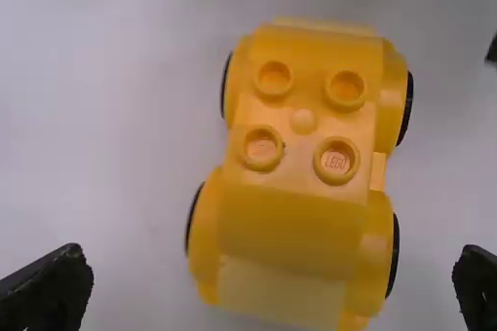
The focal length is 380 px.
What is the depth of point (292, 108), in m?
0.083
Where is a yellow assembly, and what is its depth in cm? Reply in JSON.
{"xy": [293, 226], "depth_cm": 8.0}
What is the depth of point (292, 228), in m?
0.081
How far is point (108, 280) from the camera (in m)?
0.129
